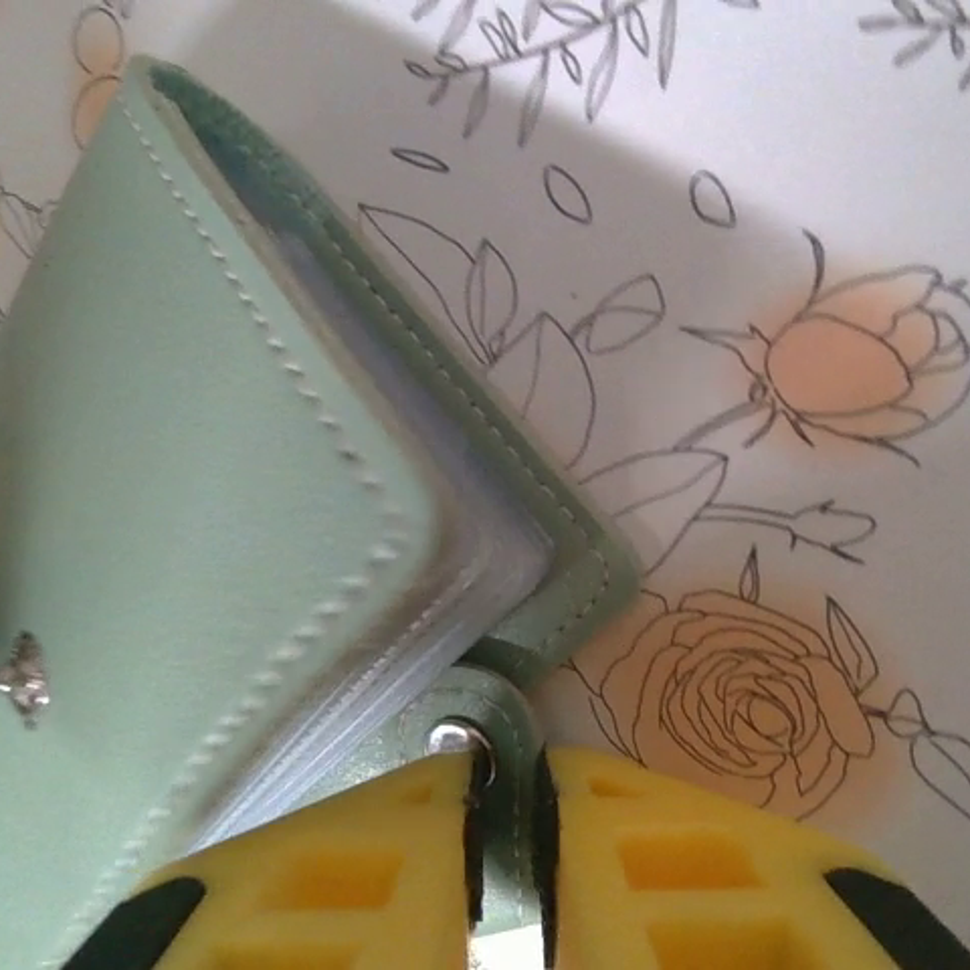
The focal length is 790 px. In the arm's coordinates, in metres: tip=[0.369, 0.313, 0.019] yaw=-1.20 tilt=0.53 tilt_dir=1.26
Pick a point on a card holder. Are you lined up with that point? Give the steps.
Card holder: at (186, 486)
Where the gripper would land: (527, 767)
Error right in the picture ≈ -0.016 m
Error up in the picture ≈ 0.038 m
Picture right, in the arm's axes = (cos(yaw), sin(yaw)) = (cos(-1.20), sin(-1.20)) = (0.362, -0.932)
Picture up, in the arm's axes = (-sin(yaw), cos(yaw)) = (0.932, 0.362)
Move = error right × picture right + error up × picture up = -0.016 × (0.362, -0.932) + 0.038 × (0.932, 0.362) = (0.030, 0.029) m
Target = tip + move = (0.369, 0.313) + (0.030, 0.029) = (0.399, 0.342) m
Distance to move = √(0.030² + 0.029²) = 0.042 m
Lined up (within 0.02 m)? 0.042 ≥ 0.02, so no
